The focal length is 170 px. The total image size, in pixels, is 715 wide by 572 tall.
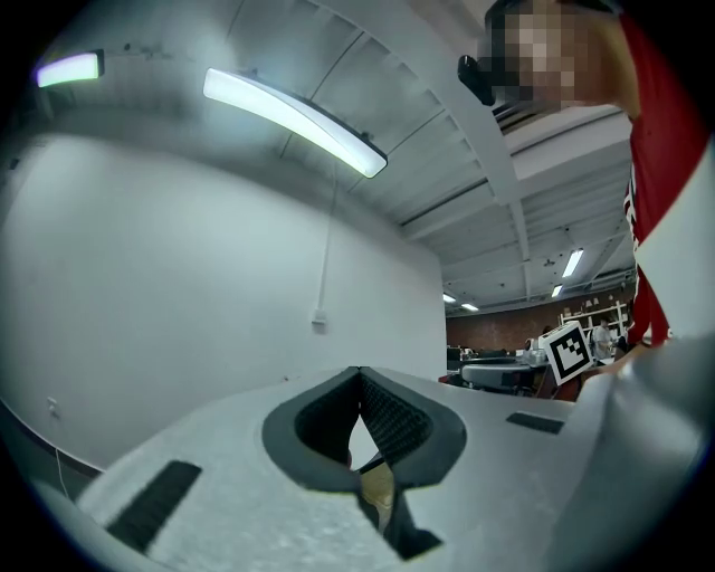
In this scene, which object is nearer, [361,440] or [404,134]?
[361,440]

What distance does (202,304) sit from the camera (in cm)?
72.5

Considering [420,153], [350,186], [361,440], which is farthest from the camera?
[350,186]

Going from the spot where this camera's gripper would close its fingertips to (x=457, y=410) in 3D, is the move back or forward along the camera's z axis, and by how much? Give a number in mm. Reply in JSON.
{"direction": "back", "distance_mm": 61}

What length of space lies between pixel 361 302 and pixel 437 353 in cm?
143.2

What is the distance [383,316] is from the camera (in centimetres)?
155.0

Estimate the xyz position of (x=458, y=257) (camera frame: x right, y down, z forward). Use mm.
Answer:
(1829, -488, 2760)

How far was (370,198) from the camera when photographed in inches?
67.68

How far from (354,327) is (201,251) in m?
1.17

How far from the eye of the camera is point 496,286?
3836 mm

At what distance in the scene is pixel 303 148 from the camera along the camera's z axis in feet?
3.83

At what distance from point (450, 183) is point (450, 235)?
3.168 feet

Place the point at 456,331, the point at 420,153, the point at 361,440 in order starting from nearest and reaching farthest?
the point at 361,440 → the point at 420,153 → the point at 456,331

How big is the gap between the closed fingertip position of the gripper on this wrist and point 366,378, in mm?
12

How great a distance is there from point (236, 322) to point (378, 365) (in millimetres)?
1142

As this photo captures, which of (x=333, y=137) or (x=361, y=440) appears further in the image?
(x=333, y=137)

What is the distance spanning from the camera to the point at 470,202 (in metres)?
1.42

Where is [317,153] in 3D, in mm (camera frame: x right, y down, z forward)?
(-343, -1138, 1227)

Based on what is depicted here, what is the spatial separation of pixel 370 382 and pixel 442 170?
5.853ft

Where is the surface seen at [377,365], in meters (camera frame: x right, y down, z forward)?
(0.171, 0.709, 1.374)

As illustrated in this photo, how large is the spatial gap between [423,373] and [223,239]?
2264 millimetres

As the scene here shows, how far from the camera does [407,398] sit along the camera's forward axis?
2.58 inches

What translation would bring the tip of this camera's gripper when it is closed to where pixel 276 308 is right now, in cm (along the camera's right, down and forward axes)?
(-51.1, 9.9, 87.5)

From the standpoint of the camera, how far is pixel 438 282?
245.5 centimetres

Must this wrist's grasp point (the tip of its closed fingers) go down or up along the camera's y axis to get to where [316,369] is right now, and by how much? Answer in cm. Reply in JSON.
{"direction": "down", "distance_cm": 52.1}

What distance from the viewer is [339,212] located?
58.61 inches
